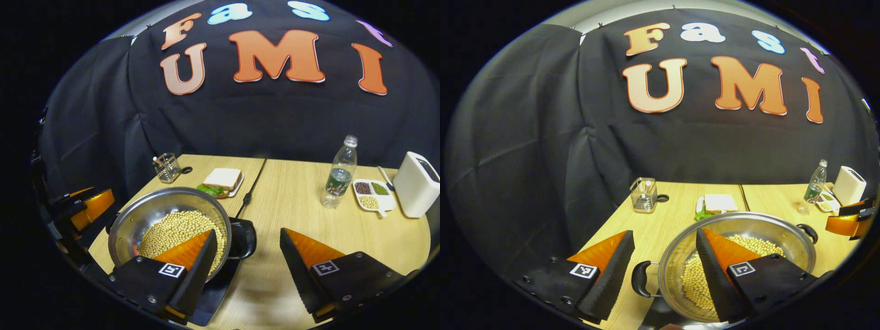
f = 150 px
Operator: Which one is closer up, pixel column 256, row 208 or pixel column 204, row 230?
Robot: Closer: pixel column 204, row 230
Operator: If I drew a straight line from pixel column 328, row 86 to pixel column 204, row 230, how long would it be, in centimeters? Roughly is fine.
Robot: 66 centimetres
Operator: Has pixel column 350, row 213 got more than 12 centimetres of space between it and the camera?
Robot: yes
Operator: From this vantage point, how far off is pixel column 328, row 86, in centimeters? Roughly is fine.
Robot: Estimated at 36 centimetres.
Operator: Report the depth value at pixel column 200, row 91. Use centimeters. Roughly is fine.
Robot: 58 centimetres from the camera.
